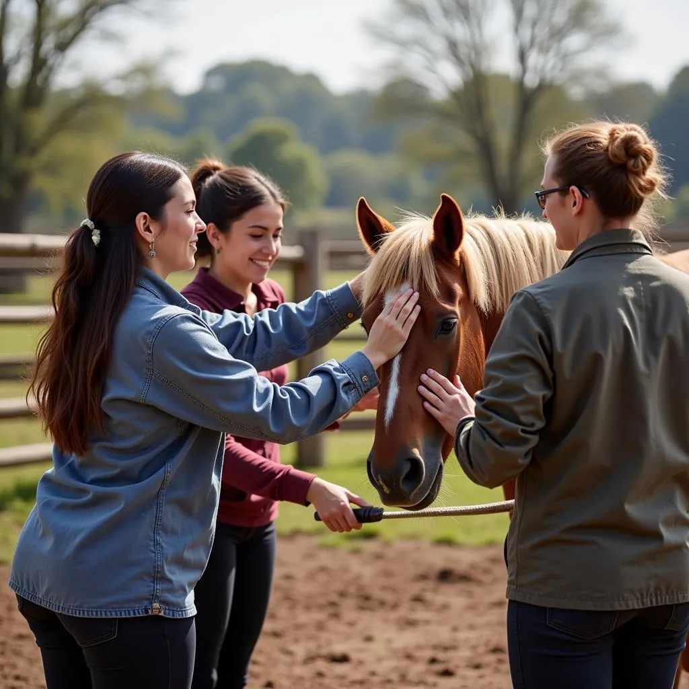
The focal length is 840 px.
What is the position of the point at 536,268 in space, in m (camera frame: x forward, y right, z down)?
(2.63, 0.60, -0.24)

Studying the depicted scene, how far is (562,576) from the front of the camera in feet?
5.55

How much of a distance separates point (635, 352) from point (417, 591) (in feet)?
12.1

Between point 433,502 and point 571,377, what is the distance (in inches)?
32.9

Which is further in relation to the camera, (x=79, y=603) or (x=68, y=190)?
(x=68, y=190)

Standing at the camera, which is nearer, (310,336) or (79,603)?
(79,603)

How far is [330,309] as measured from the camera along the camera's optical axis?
2.73 metres

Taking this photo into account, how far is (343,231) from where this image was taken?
31.0 metres

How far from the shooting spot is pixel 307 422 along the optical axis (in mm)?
2014

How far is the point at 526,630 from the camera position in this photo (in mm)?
1744

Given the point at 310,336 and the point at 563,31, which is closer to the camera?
the point at 310,336

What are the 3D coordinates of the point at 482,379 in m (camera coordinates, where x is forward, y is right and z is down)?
(2.47, 0.41, 0.10)

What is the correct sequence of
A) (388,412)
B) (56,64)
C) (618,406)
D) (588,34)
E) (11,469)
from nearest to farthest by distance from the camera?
(618,406) < (388,412) < (11,469) < (56,64) < (588,34)

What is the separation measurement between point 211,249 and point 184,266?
100 cm

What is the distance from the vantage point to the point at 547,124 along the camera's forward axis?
34812 millimetres

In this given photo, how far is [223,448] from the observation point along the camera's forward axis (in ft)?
7.03

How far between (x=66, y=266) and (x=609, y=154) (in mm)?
1253

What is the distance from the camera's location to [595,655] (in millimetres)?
1714

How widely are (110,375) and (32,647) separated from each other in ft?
9.56

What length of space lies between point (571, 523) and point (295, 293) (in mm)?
6293

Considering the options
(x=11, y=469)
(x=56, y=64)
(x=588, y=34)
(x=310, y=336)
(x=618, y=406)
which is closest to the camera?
(x=618, y=406)

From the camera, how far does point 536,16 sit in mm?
35156

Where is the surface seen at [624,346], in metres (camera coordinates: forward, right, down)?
(1.70, 0.57, 0.00)
